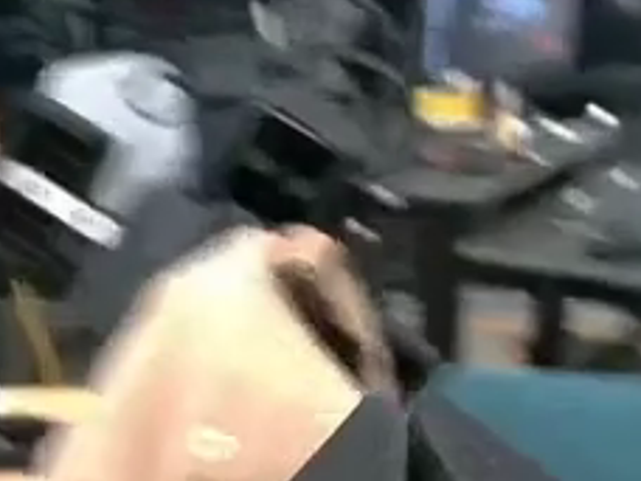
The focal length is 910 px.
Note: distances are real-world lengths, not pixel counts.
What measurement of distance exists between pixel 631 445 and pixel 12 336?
205.1 centimetres

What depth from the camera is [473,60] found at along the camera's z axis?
4.667ft

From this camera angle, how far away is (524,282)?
1223mm

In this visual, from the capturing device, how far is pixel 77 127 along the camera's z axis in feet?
1.234

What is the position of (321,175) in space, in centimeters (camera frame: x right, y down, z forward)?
(0.1, -2.6, 37.7)

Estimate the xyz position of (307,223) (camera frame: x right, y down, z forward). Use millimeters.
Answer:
(-5, -7, 384)

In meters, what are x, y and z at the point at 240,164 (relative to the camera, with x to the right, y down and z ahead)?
(-0.033, -0.031, 0.376)

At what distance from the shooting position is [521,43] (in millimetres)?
1583

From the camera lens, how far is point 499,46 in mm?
1495

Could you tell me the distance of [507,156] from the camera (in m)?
1.473

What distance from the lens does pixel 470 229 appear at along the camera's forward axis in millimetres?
1319

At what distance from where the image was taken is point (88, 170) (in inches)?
14.61

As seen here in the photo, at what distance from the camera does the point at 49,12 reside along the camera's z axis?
359.2 centimetres
